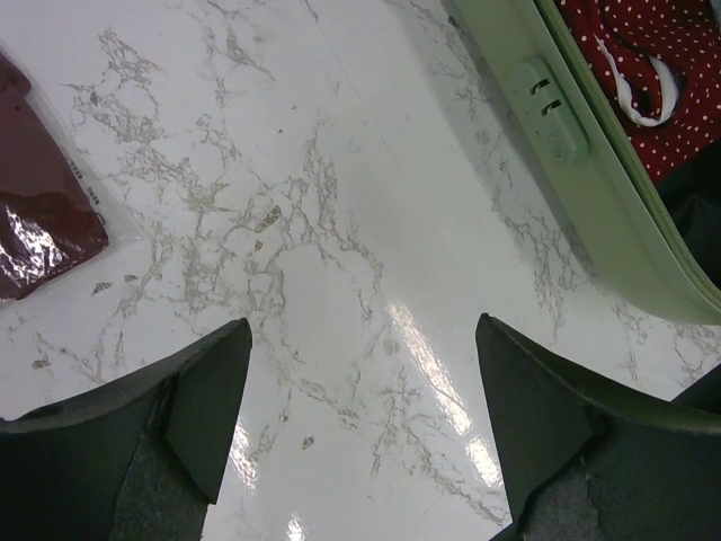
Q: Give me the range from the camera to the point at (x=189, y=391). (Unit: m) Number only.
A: 0.098
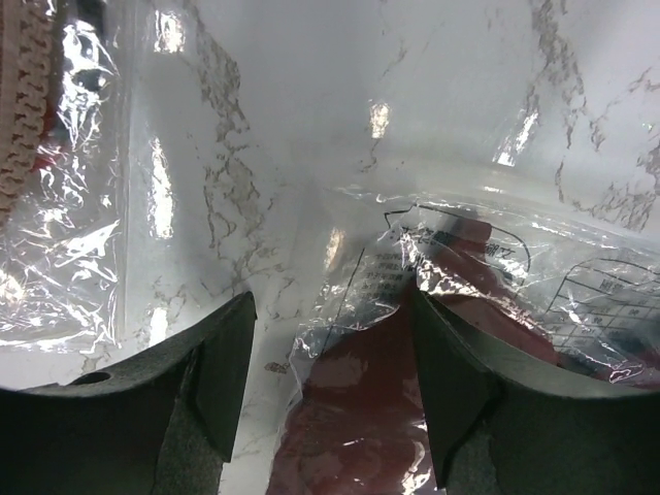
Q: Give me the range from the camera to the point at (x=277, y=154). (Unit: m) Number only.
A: 0.122
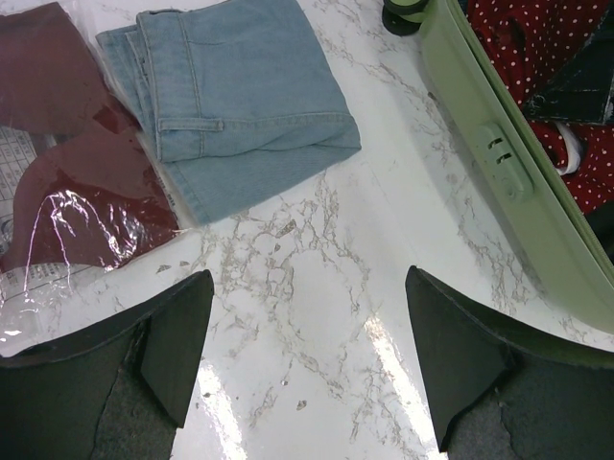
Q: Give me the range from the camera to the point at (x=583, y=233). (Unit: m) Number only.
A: 0.289
